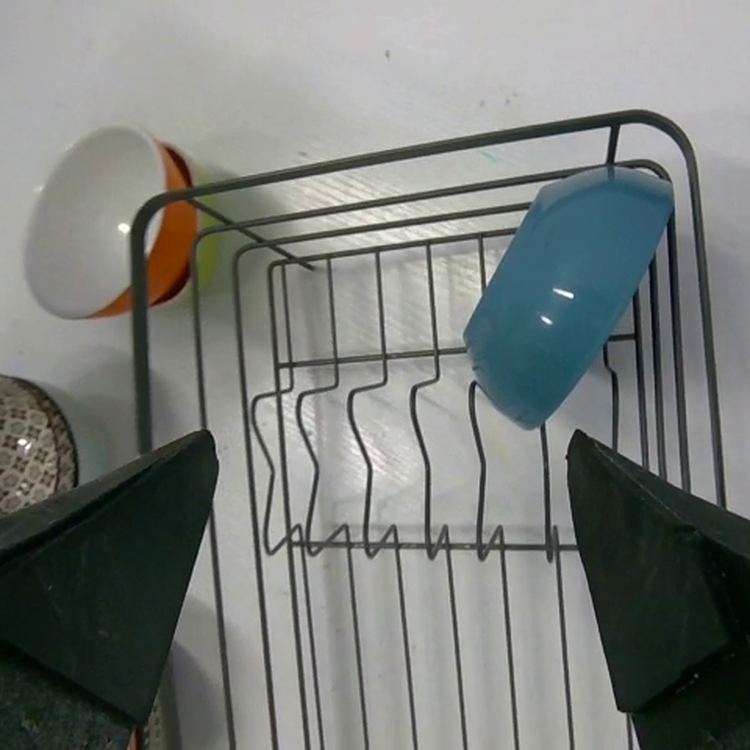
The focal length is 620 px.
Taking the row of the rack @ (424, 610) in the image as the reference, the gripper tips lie above it.
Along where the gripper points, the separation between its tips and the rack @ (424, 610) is 4.6 centimetres.
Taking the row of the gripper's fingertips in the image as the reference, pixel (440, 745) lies below it.
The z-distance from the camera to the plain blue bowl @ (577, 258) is 21.2 centimetres.
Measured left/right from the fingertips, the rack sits 1.3 centimetres to the right.
